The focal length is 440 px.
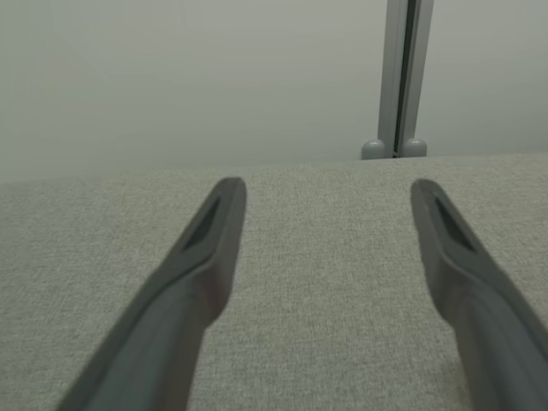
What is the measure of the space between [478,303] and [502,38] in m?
0.656

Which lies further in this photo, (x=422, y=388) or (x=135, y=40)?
(x=135, y=40)

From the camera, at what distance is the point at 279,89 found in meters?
0.654

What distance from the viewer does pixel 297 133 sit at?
2.288 feet

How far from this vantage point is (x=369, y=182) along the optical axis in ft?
1.260

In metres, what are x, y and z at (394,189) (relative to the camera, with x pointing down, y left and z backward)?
(-0.013, -0.105, -0.369)

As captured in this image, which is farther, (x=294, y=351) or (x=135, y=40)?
(x=135, y=40)

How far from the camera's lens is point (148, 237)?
345 millimetres

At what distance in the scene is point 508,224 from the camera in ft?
1.010

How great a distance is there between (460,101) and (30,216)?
588mm

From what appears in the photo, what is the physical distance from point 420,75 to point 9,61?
1.959 ft

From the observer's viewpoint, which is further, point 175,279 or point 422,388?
point 422,388

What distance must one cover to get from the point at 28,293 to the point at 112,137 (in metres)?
0.452

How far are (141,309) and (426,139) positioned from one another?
0.695 m

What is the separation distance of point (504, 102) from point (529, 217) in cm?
41.9

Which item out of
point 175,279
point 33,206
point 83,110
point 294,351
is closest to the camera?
point 175,279

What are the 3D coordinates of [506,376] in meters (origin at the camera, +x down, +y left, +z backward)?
(0.025, -0.033, -0.061)

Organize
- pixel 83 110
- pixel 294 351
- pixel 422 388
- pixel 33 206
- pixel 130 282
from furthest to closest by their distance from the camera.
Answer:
pixel 83 110 → pixel 33 206 → pixel 130 282 → pixel 294 351 → pixel 422 388

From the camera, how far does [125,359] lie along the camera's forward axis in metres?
0.066

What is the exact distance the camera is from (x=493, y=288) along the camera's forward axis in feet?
0.233

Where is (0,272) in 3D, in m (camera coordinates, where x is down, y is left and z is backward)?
(0.045, 0.186, -0.331)

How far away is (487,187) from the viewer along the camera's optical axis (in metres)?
0.357

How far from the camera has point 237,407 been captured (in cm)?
22.4
